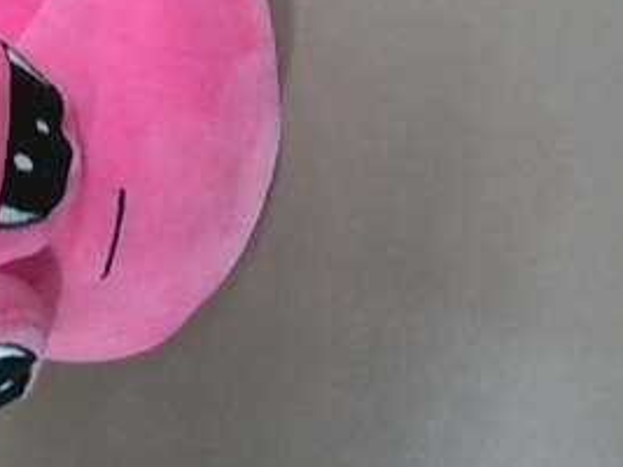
Query: Which one is more in the foreground, pixel (521, 143) or the toy seen at (92, 150)? Use a full sentence.
Result: Looking at pixel (521, 143) and the toy seen at (92, 150), the camera sits closer to the toy seen at (92, 150).
Query: farther from camera: pixel (136, 15) or pixel (313, 87)? Use a full sentence.
Result: When pixel (136, 15) and pixel (313, 87) are compared by camera distance, the farther is pixel (313, 87).
Query: What is the true 3D distance from the toy seen at (92, 150) to pixel (136, 15)? A rough figure will do. Use a full sentence.
Result: The estimated distance from pixel (136, 15) to the toy seen at (92, 150) is 2 inches.
Query: Depth of pixel (232, 3) from the viewer? A rough figure will do. Use a full sentence.
Result: In this image, the depth of pixel (232, 3) is roughly 12 inches.
Query: Is pixel (220, 332) less than 7 inches from the camera? Answer yes or no.
Result: No
Query: How far away from the viewer does pixel (472, 435) sit? A rough figure will do. Use a full sentence.
Result: Looking through the camera, pixel (472, 435) is about 16 inches away.
